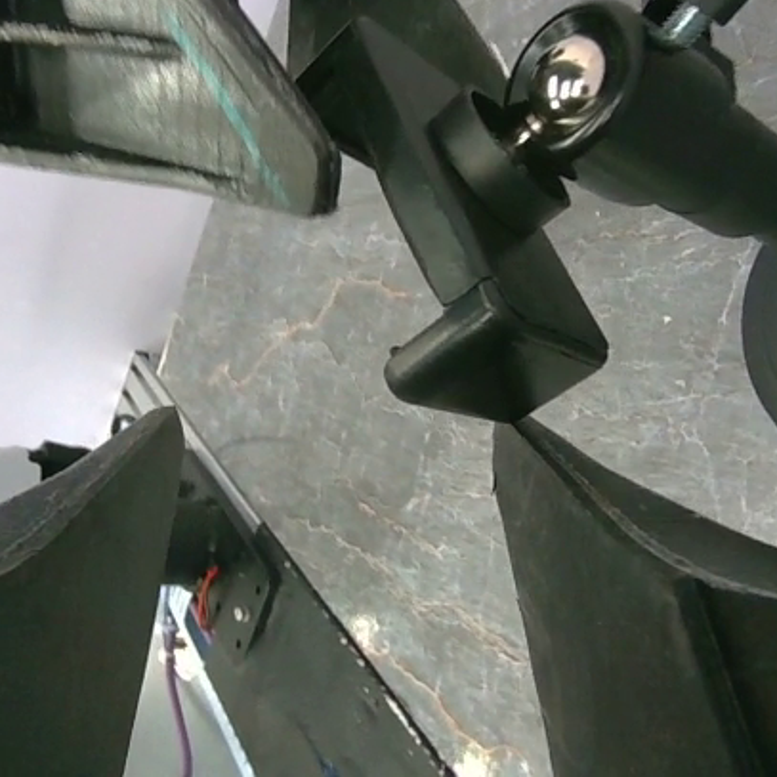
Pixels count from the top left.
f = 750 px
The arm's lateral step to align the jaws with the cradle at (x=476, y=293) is 21 mm right.
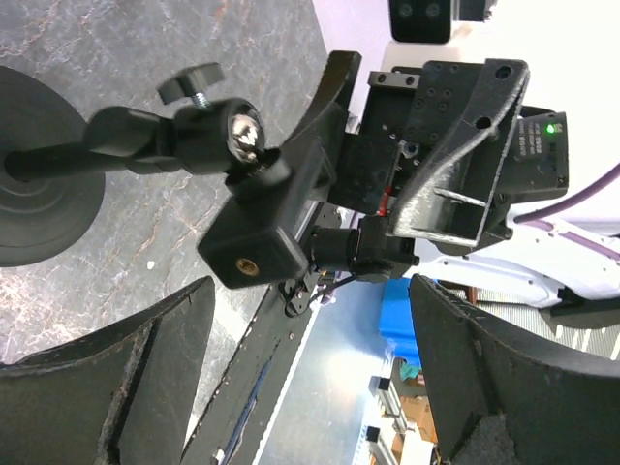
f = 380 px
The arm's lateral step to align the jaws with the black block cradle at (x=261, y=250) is 17 mm left.
